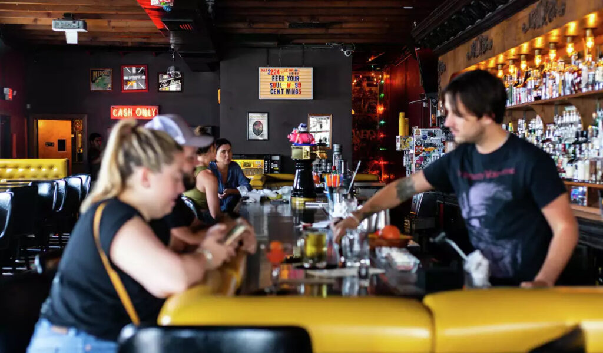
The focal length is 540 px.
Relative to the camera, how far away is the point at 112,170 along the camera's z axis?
1.62m

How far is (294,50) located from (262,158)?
2290 millimetres

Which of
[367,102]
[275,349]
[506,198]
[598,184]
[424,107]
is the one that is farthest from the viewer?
[367,102]

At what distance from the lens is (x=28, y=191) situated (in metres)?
5.07

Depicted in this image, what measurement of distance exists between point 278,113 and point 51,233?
4871 millimetres

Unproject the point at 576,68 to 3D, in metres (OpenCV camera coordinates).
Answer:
(2.24, -0.88, 4.44)

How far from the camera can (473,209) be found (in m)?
2.25

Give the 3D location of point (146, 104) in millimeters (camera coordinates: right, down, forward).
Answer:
(-3677, -1703, 12906)

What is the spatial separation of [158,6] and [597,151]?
5303 mm

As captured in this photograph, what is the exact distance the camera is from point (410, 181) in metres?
2.69

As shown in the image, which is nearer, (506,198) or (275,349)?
(275,349)

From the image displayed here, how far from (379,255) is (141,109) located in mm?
11459

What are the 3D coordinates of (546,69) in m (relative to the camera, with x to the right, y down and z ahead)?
(2.28, -0.99, 5.07)

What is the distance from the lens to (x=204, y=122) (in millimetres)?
12992

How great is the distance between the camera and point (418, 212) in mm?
6156

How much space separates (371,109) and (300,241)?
13315 mm

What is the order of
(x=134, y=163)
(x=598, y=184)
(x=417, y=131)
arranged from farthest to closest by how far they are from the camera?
(x=417, y=131), (x=598, y=184), (x=134, y=163)

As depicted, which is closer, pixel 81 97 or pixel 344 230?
pixel 344 230

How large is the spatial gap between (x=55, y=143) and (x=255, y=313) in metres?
14.8

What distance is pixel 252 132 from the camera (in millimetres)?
11188

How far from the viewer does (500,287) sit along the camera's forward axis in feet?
4.49

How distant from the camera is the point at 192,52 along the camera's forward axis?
32.1ft

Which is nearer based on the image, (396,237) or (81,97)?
(396,237)
